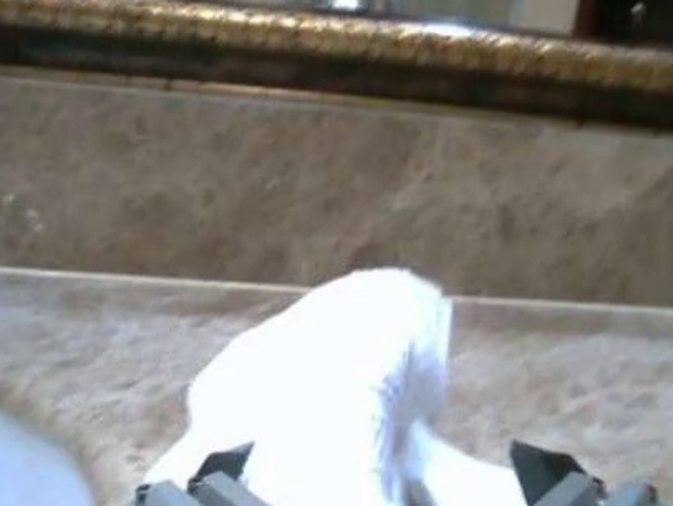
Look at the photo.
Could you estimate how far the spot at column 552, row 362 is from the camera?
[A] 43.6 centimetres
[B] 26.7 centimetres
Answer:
B
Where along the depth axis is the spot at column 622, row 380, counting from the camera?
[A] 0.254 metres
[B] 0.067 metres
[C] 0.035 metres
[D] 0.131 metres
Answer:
A
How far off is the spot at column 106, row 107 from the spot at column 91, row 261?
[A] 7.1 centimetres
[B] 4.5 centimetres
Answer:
A
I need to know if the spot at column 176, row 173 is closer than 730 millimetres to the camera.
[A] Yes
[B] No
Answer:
A
